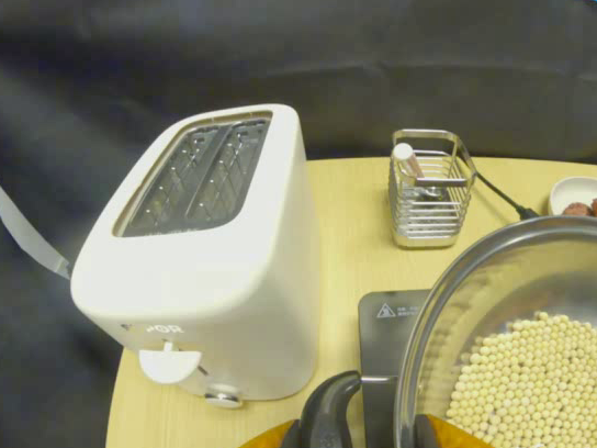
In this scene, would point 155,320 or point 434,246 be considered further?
point 434,246

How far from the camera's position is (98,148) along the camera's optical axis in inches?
17.96

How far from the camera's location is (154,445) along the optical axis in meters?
0.237

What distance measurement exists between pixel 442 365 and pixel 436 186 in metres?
0.187

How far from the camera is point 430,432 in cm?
10.2

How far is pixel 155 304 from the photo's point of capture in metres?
0.145

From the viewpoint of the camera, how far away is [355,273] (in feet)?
1.135

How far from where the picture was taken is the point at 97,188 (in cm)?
49.8

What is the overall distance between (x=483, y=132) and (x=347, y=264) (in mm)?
313

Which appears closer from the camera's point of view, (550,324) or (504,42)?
(550,324)

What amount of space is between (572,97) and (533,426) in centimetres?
50.0

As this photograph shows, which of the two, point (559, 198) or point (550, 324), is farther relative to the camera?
point (559, 198)

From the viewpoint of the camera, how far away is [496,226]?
1.205 ft

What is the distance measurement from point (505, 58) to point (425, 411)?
18.11 inches

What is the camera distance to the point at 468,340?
0.587 feet

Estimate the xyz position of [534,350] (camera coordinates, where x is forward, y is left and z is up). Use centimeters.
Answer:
(17.1, -14.9, -8.9)

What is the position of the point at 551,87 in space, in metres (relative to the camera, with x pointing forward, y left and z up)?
(0.365, -0.340, 0.238)
